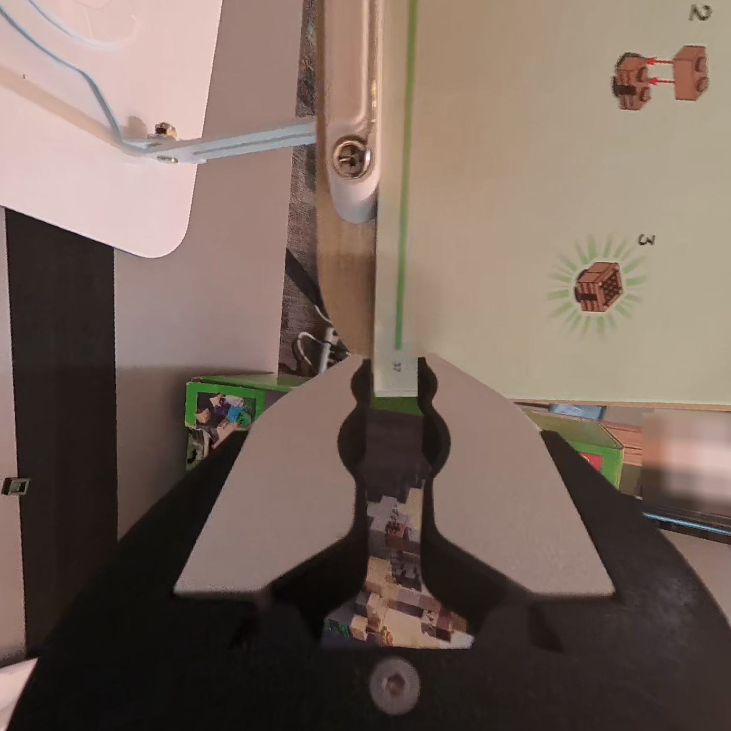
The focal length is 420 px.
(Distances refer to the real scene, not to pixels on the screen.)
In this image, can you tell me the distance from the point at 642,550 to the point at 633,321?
99 mm

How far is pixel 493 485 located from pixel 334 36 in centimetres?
11.9

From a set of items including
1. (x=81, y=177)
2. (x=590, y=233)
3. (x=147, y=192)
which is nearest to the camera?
(x=590, y=233)

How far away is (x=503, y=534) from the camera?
0.225 feet

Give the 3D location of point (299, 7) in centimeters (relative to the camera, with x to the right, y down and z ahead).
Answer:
(-4.9, -28.0, 35.5)

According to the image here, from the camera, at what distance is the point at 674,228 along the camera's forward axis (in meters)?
0.132

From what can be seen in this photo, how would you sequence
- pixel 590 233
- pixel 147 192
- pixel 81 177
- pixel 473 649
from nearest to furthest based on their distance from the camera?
pixel 473 649
pixel 590 233
pixel 81 177
pixel 147 192

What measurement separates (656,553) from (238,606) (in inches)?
2.58

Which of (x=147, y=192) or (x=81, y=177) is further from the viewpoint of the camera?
(x=147, y=192)

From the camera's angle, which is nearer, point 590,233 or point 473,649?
point 473,649

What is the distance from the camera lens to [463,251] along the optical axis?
136 millimetres

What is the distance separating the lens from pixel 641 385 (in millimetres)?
146

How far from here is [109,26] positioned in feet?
0.729

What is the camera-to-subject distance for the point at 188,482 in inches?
3.28

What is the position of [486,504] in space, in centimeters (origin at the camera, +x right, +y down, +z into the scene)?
(2.3, 2.6, 7.4)

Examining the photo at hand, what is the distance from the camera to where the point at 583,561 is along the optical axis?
0.208 ft

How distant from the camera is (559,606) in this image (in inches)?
2.28

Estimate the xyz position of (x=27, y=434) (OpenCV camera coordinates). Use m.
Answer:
(-0.162, 0.035, 0.216)

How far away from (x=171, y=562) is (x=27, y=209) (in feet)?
0.680

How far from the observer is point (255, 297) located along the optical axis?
0.348m

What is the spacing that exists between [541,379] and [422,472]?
0.111m

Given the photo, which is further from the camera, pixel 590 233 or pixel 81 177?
pixel 81 177

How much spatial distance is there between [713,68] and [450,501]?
0.147m
